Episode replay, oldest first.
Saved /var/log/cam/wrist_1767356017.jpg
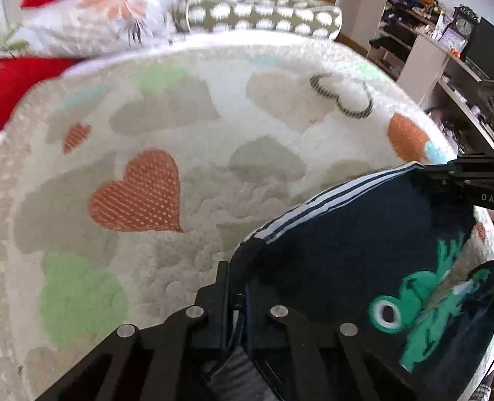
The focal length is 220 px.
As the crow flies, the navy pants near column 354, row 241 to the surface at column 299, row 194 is 62 millimeters.
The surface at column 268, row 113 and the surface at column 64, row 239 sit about 248 millimeters from each other.
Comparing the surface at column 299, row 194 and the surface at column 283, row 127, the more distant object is the surface at column 283, row 127.
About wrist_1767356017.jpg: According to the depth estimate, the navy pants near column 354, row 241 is 163 millimeters from the camera.
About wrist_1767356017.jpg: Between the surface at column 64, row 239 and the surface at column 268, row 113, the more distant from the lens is the surface at column 268, row 113.
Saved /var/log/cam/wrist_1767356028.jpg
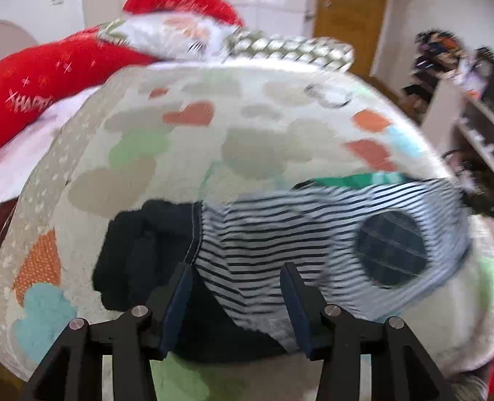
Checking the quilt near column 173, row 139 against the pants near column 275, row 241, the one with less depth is the pants.
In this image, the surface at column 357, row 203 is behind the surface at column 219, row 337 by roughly 83 millimeters.
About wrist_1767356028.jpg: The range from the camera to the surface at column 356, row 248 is 185 millimeters.
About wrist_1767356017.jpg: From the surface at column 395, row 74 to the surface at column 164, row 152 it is 2151 millimeters.
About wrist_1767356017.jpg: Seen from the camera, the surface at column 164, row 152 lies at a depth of 199 millimeters.
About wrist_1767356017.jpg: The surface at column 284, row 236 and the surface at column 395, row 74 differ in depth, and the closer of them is the surface at column 284, row 236.
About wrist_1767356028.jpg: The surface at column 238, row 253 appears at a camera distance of 163 millimeters.
